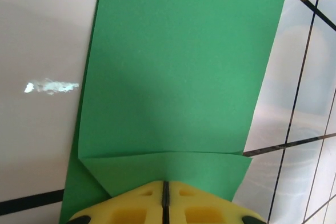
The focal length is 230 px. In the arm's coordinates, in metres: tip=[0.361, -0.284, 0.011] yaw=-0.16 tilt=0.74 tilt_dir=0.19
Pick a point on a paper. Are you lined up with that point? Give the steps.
Paper: at (177, 67)
Going straight down, the gripper lands at: (162, 188)
Error right in the picture ≈ 0.006 m
Error up in the picture ≈ 0.051 m
Picture right, in the arm's axes = (cos(yaw), sin(yaw)) = (cos(-0.16), sin(-0.16)) = (0.987, -0.159)
Picture up, in the arm's axes = (-sin(yaw), cos(yaw)) = (0.159, 0.987)
Move = error right * picture right + error up * picture up = 0.006 * (0.987, -0.159) + 0.051 * (0.159, 0.987) = (0.014, 0.049) m
Target = tip + move = (0.361, -0.284) + (0.014, 0.049) = (0.375, -0.235) m
Length of the move = sqrt(0.014^2 + 0.049^2) = 0.051 m
Lined up (within 0.02 m)? 0.051 >= 0.02, so no
